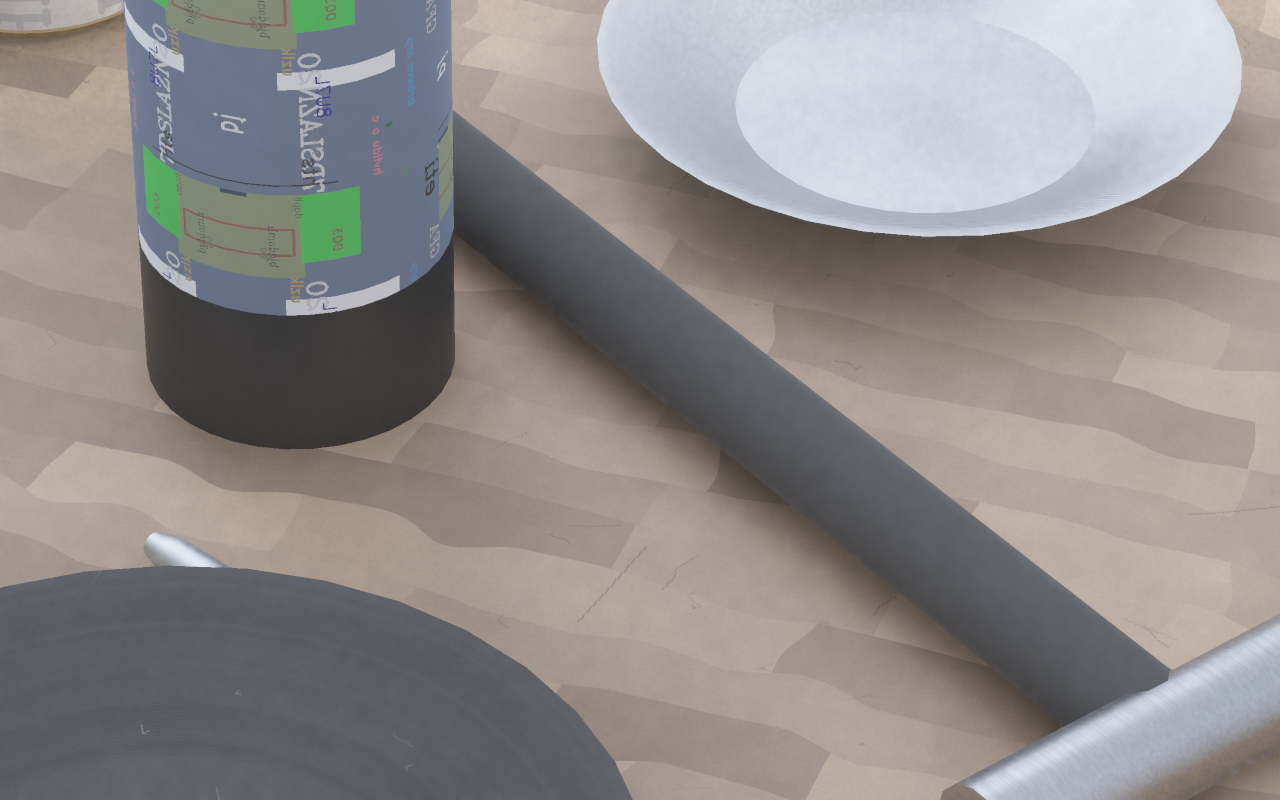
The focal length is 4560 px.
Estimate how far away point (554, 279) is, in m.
1.120
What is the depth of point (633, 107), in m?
1.174
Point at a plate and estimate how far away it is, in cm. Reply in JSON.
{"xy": [925, 103], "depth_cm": 121.0}
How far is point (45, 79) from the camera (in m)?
1.220
